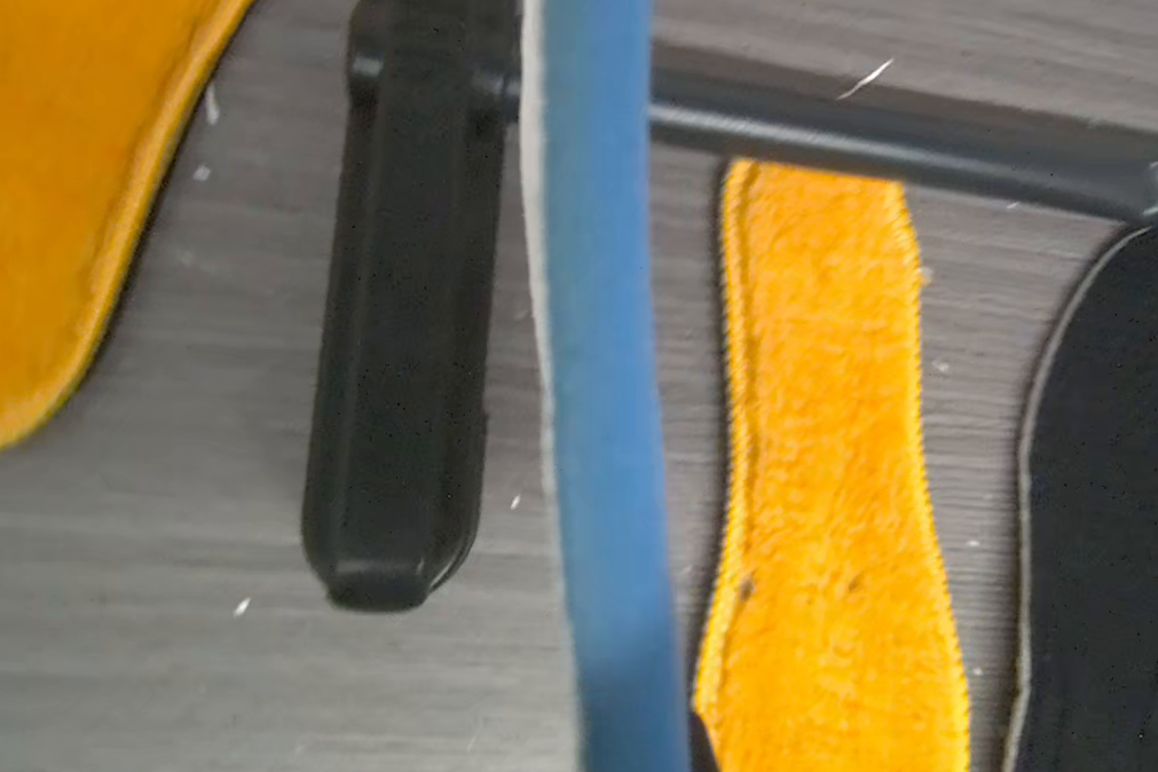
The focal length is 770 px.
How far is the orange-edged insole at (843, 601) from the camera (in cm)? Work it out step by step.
Physical span ≈ 6.5 cm
Edges: (713, 601), (948, 601)
Apparent span = 948 - 713 = 235 px
Distance = focal length * physical span / apparent span = 770 * 6.5 / 235 = 21.3 cm
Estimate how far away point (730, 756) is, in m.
0.19
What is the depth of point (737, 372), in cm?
20.8
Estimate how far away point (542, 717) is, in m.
0.19
